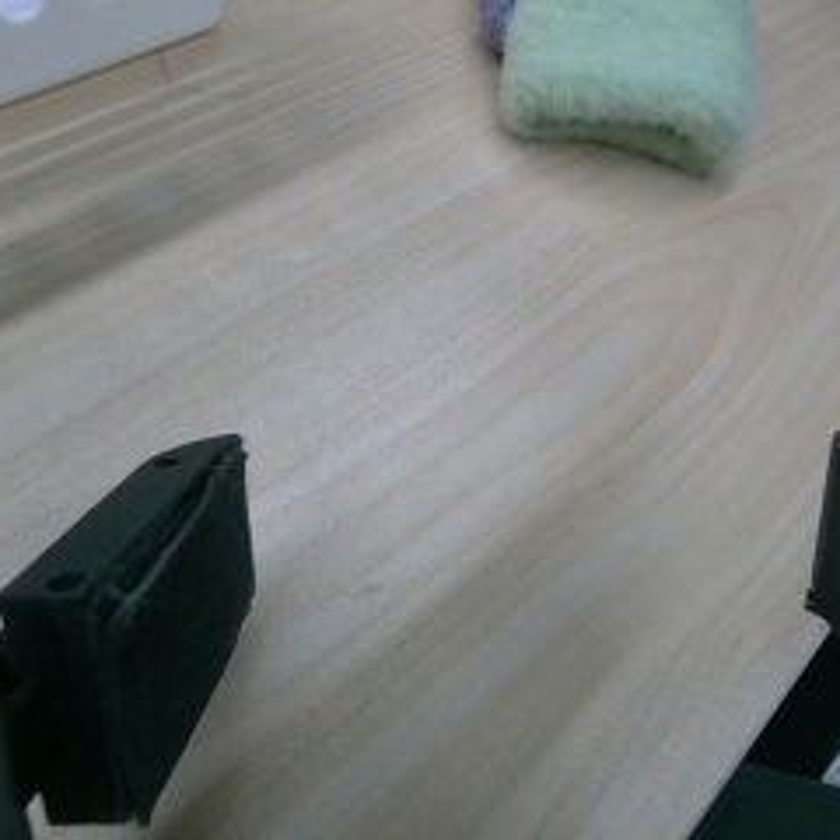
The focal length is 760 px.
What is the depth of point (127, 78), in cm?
15.4
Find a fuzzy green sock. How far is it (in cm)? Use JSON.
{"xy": [628, 71], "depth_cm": 16.4}
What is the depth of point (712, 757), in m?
0.118
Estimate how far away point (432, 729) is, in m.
0.109
